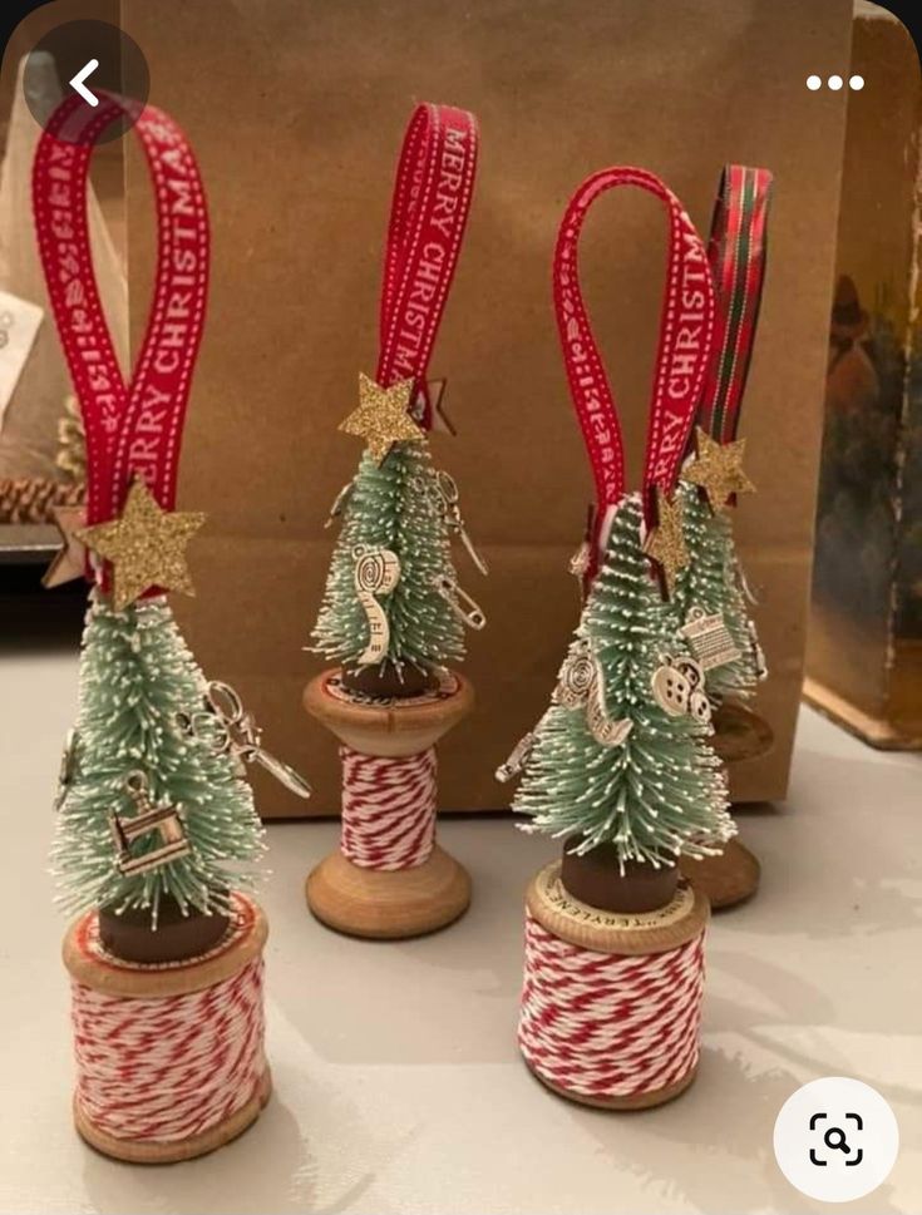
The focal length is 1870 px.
**I'd like the distance from the camera to the red ribbon loop near (82, 321).
(A) 158 millimetres
(B) 316 millimetres**
B

**I'd like the distance from the camera to the gold glitter star near (144, 546).
(A) 127 millimetres
(B) 508 millimetres
(C) 320 millimetres
(D) 201 millimetres**
C

**I'd like the distance from the camera to the plaid ribbon near (735, 292).
(A) 269 millimetres
(B) 432 millimetres
(C) 168 millimetres
(D) 693 millimetres**
B

**I'd like the distance from the camera to the twine wrapped spool near (389, 813).
(A) 255 millimetres
(B) 681 millimetres
(C) 1112 millimetres
(D) 417 millimetres**
D

**I'd like the distance from the camera to the red and white baker's twine near (169, 1057).
(A) 691 millimetres
(B) 331 millimetres
(C) 1443 millimetres**
B

**I'd like the distance from the camera to the spot at pixel (819, 687).
(A) 362 millimetres
(B) 139 millimetres
(C) 224 millimetres
(D) 585 millimetres**
D

